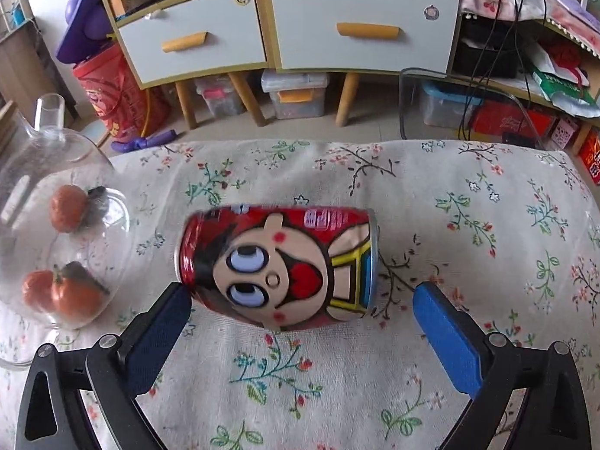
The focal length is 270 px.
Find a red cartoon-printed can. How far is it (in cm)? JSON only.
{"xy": [275, 268], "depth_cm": 9.5}
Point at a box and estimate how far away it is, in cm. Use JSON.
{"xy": [497, 117], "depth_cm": 57.8}
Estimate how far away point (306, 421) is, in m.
0.097
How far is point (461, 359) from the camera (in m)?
0.064
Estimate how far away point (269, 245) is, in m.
0.099
